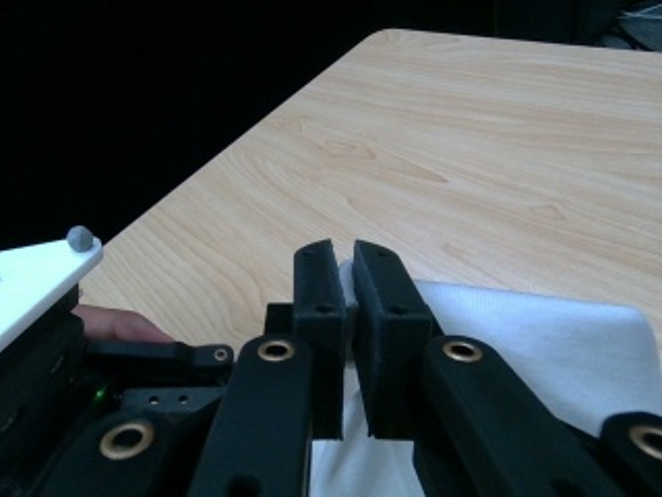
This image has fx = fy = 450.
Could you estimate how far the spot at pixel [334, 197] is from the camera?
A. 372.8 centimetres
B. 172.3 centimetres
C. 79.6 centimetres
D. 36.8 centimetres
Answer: D. 36.8 centimetres
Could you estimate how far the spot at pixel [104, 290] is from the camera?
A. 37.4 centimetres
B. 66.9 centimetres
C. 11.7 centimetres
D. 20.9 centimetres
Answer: A. 37.4 centimetres
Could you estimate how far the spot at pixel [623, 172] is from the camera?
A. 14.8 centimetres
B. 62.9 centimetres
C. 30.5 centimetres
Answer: C. 30.5 centimetres
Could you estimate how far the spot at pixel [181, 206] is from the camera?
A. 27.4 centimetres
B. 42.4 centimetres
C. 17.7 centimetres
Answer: B. 42.4 centimetres
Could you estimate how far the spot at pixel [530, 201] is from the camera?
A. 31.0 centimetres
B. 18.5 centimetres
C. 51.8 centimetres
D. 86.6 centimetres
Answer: A. 31.0 centimetres
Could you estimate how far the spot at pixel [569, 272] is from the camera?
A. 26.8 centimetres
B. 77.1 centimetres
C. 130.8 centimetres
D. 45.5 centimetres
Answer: A. 26.8 centimetres
